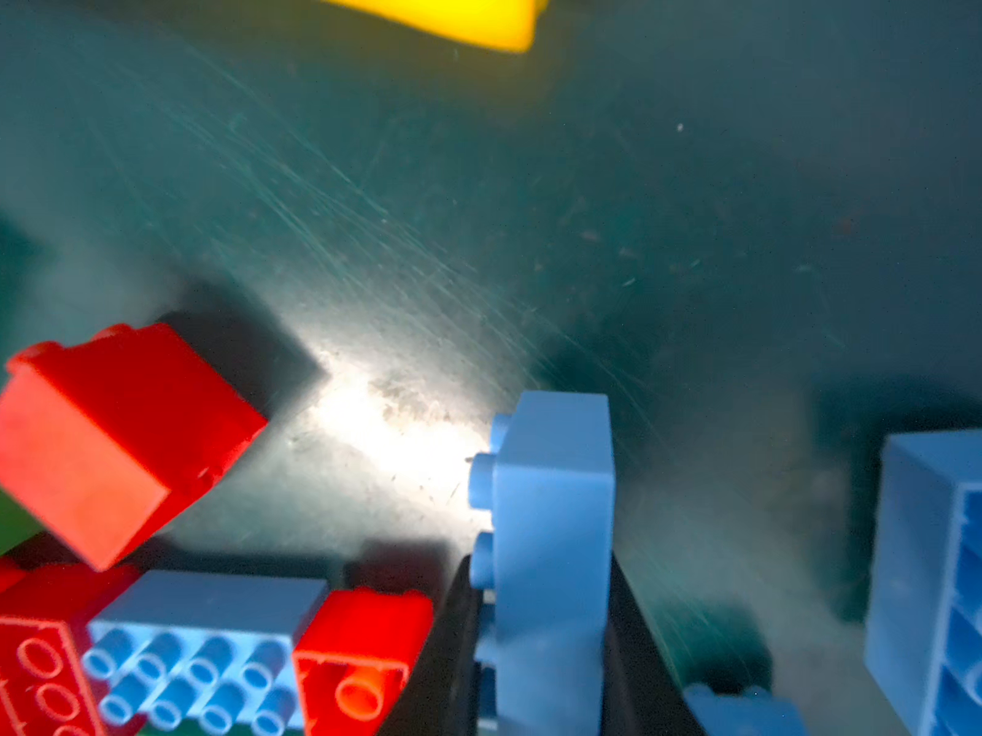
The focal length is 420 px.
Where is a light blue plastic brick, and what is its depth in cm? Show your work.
Location: (195, 640)
Edge pixels: (92, 647), (291, 659)
Size in pixels = √((291 − 92)² + (659 − 647)²) = 199 px
Real size ≈ 5.8 cm
Depth = focal length × real size ÷ size in pixels = 420 × 5.8 ÷ 199 = 12.2 cm
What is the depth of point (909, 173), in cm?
8.7
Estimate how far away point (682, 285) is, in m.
0.097
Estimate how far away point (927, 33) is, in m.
0.080
